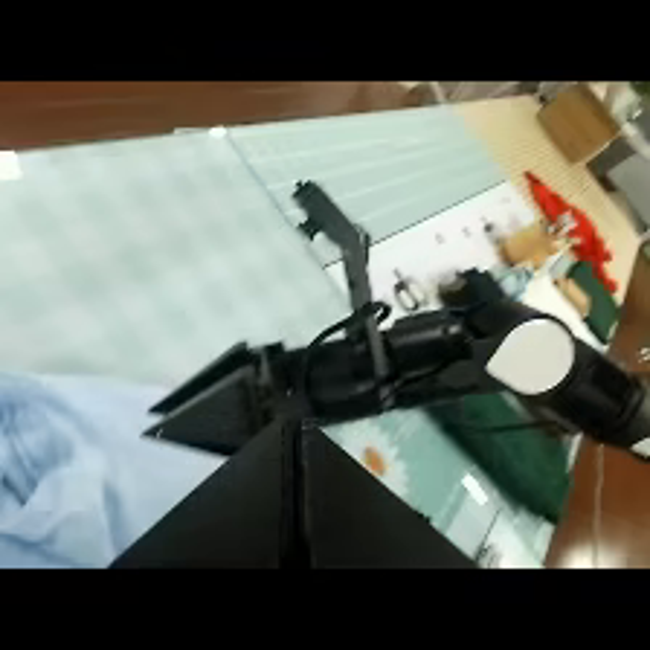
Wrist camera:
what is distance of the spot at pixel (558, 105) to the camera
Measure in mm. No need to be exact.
2843 millimeters
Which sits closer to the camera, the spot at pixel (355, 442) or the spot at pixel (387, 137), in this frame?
The spot at pixel (355, 442)
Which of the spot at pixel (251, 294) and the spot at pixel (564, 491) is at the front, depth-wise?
The spot at pixel (251, 294)
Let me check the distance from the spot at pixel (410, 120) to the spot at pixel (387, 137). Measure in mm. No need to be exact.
194 millimeters
